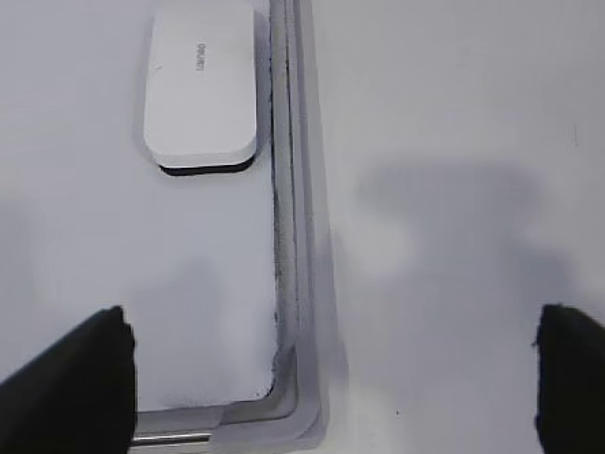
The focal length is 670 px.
lens-to-point (175, 372) distance - 319 millimeters
point (338, 115) distance from viewpoint - 424 millimeters
closer to camera (point (481, 445) vs point (175, 27)) - Point (481, 445)
front-most of point (151, 411), point (488, 232) - Point (151, 411)
sensor-to-point (198, 435) distance - 299 millimeters
point (175, 27) → point (198, 435) length - 243 millimeters
